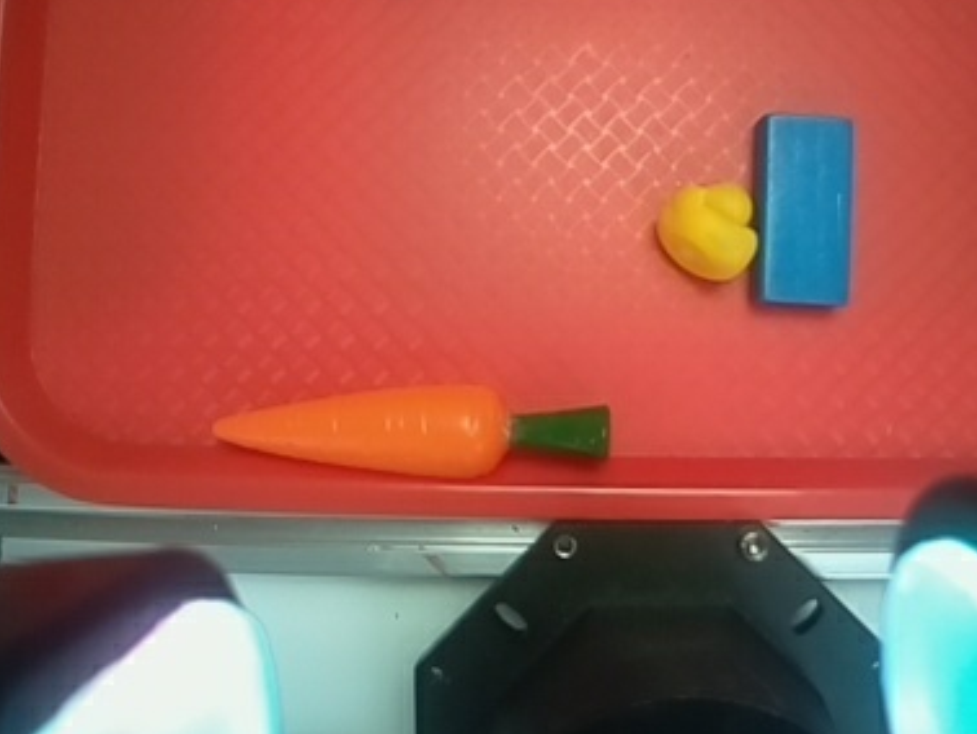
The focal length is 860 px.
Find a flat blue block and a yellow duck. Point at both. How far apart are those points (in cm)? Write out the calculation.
Flat blue block: at (805, 208), depth ≈ 27.0 cm
Yellow duck: at (706, 231), depth ≈ 26.2 cm
Offset in the image plane ≈ 3.3 cm
Depth offset = 27.0 - 26.2 = 0.8 cm
Distance = √(offset in the image plane² + depth offset²) = √(3.3² + 0.8²) = 3.4 cm
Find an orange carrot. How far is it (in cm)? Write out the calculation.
Pixel: (386, 432)
Opposite edges: (215, 432), (608, 432)
Size in the image = 608 - 215 = 393 px
Actual size ≈ 12.4 cm
Distance = focal length × actual size / size in the image = 860 × 12.4 / 393 = 27.1 cm
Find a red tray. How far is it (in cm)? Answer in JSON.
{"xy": [220, 138], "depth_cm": 28.2}
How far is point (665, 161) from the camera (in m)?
0.286
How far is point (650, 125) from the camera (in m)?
0.286
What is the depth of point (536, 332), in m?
0.282
